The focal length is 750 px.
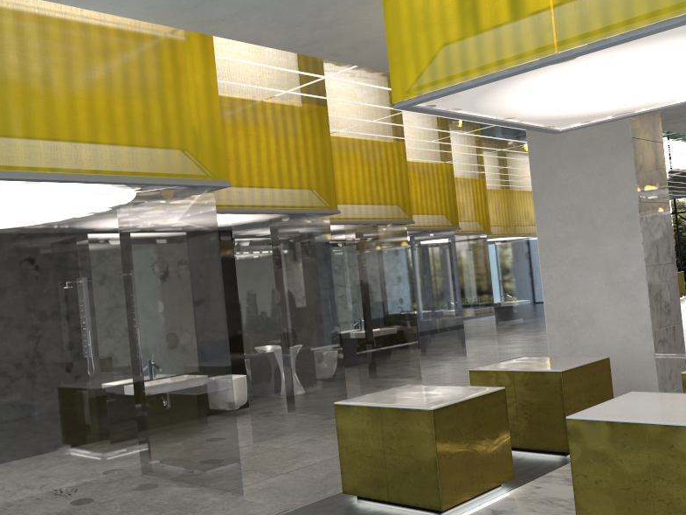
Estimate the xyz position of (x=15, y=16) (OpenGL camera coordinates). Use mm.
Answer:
(-3306, 2482, -7211)

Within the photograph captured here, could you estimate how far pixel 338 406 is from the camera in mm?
8716

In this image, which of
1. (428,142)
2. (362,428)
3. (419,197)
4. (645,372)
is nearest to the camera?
(362,428)

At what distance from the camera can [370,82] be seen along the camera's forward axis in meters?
13.3

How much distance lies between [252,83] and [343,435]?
620 centimetres

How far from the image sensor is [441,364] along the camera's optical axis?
2225 cm

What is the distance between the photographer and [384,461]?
8345mm

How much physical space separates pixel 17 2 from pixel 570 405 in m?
8.28

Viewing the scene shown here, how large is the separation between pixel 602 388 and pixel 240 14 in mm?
7184

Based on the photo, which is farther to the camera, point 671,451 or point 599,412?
point 599,412

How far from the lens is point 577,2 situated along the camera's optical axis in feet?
20.9

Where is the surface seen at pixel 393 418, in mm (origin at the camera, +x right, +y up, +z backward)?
(511, -1733, -8258)

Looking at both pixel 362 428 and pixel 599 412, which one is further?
pixel 362 428

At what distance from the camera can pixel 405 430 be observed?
26.8 ft

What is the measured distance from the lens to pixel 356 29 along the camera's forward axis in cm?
876

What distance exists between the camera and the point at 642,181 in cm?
1300

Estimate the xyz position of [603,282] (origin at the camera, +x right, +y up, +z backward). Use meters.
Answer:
(4.06, -0.43, -13.13)

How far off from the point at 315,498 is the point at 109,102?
5180 millimetres

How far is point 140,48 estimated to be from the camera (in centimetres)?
845

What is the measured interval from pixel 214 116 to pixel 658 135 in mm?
8012

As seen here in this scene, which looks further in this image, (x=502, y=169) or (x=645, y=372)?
(x=502, y=169)

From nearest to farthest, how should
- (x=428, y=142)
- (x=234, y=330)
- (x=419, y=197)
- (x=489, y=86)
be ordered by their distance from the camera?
(x=489, y=86)
(x=234, y=330)
(x=428, y=142)
(x=419, y=197)

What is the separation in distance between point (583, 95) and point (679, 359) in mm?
6987
